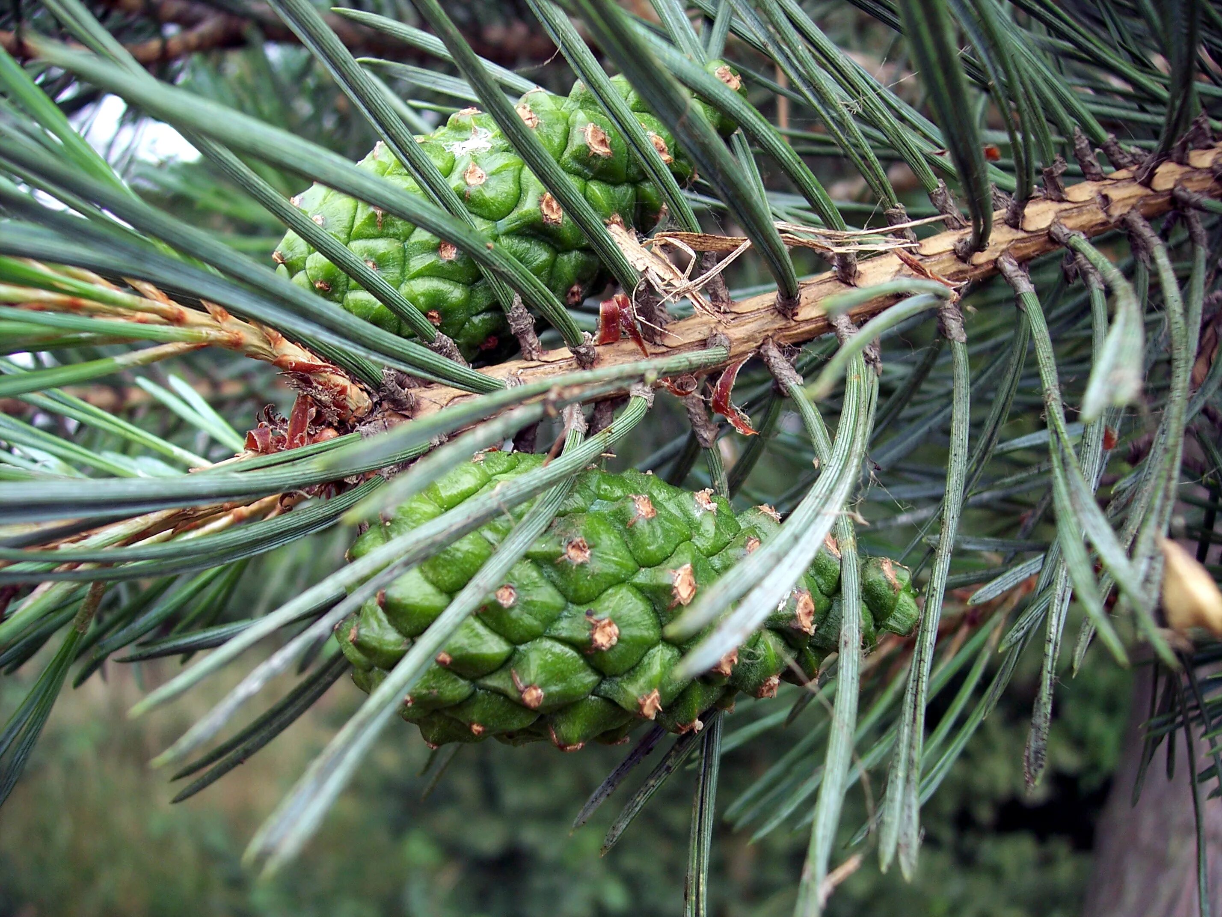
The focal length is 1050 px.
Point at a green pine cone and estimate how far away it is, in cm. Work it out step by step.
Location: (595, 613)
Opposite edges: (336, 627), (913, 593)
Span in pixels = √((913 - 336)² + (627 - 593)²) = 578 px
True span ≈ 4.4 cm
Depth = focal length × true span / span in pixels = 1050 × 4.4 / 578 = 8.0 cm
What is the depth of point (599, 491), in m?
0.08
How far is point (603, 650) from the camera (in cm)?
7.8
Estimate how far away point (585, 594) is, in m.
0.08
